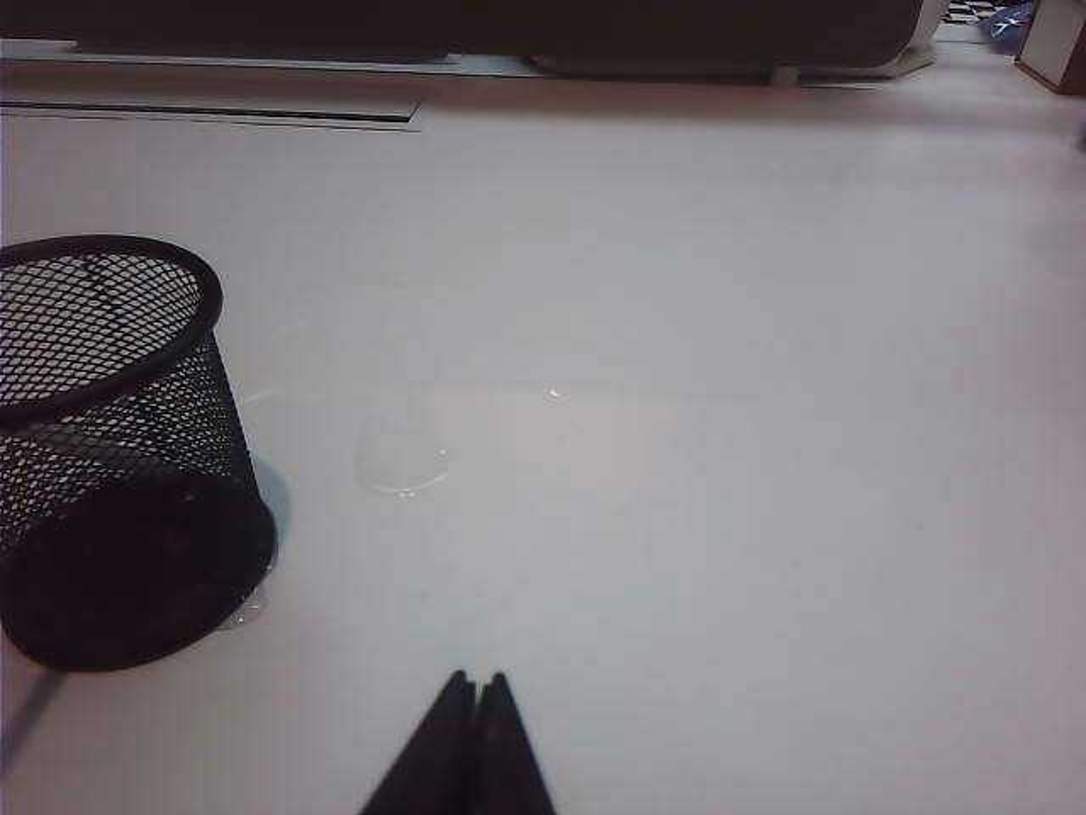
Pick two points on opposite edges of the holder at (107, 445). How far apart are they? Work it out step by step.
True size ≈ 12.8 cm
Edges: (138, 238), (138, 664)
Apparent size = 664 - 238 = 426 px
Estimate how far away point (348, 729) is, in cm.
21.6
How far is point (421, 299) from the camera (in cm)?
40.3
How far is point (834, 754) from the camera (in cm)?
21.4
